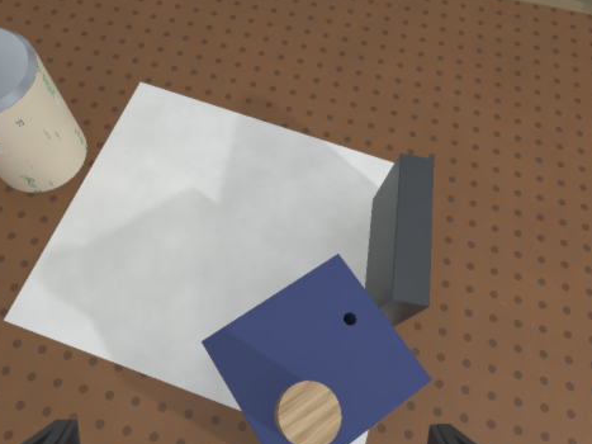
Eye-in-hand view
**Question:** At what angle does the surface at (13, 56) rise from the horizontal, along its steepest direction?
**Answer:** around 0°

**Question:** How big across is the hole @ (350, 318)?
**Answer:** around 0.008 m

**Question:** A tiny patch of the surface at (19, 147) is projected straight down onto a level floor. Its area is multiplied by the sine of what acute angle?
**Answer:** around 0°

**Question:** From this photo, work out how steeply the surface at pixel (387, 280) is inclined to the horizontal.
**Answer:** around 89°

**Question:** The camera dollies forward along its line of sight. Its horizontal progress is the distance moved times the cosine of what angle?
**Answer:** around 67°

